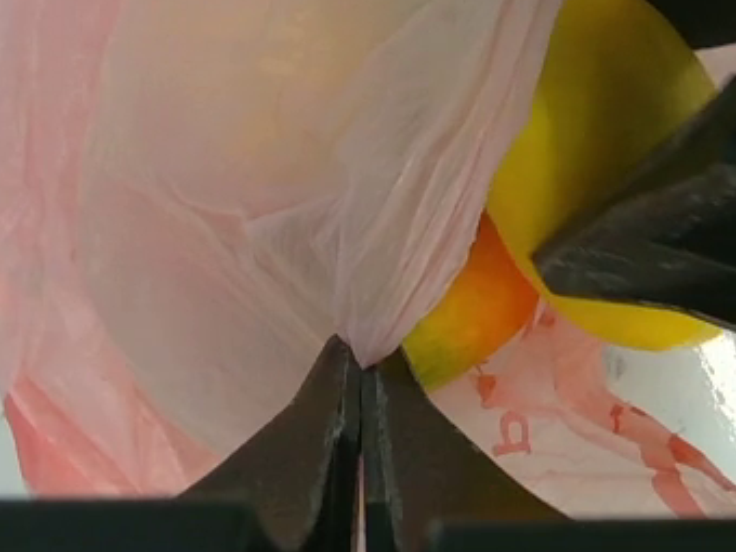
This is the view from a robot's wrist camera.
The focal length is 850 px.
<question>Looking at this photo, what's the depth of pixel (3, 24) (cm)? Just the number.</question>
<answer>29.4</answer>
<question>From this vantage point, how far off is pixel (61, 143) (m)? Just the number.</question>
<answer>0.293</answer>
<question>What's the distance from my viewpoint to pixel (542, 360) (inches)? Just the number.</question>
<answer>12.1</answer>
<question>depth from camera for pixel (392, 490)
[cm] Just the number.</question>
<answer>8.3</answer>
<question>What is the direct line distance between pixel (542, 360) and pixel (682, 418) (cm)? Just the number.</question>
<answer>6.9</answer>
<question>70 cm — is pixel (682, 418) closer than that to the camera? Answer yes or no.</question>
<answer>Yes</answer>
